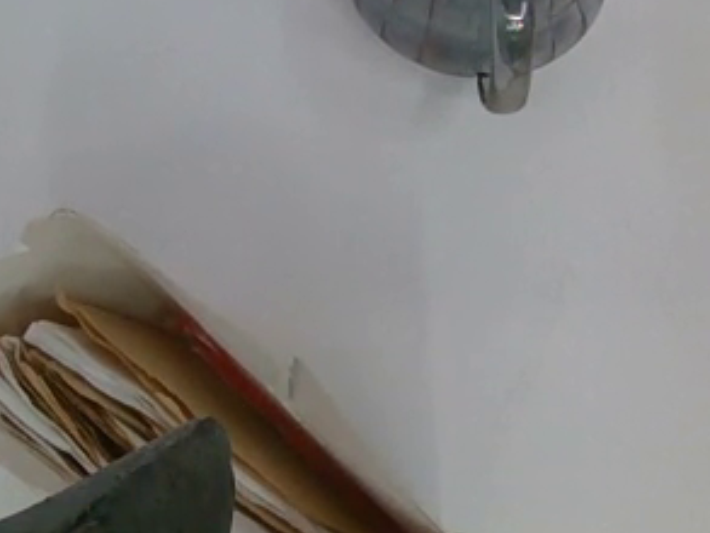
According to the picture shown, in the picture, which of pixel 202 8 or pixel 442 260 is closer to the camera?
pixel 442 260

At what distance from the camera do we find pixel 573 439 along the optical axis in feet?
1.266

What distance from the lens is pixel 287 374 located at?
0.397 metres

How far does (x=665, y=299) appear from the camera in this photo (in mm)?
404

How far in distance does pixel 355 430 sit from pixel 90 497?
0.278 m

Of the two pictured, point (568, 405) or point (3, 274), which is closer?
point (3, 274)

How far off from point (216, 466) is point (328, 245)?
272 millimetres

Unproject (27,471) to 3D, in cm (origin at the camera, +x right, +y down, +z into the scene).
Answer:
(-7.7, 5.0, 26.7)

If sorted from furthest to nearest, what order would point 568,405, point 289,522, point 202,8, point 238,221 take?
point 202,8
point 238,221
point 568,405
point 289,522

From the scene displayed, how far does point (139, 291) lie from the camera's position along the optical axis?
28.6cm

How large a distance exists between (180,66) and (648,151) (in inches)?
7.66

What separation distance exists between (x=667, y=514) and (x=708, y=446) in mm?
31

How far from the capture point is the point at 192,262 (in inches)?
16.36

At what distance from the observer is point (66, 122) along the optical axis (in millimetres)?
438

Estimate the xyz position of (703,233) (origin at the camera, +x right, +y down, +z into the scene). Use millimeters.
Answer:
(144, -14, 413)

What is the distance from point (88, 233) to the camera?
0.907 feet

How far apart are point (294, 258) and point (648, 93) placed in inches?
6.51

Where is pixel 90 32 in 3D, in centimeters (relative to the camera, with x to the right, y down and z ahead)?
(-10.4, -9.4, 45.2)

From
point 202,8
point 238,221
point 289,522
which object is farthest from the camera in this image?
point 202,8

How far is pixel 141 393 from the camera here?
27.8cm

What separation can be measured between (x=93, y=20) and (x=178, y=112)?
2.15 inches

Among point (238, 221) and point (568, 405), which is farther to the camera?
point (238, 221)

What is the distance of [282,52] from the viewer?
1.465 ft
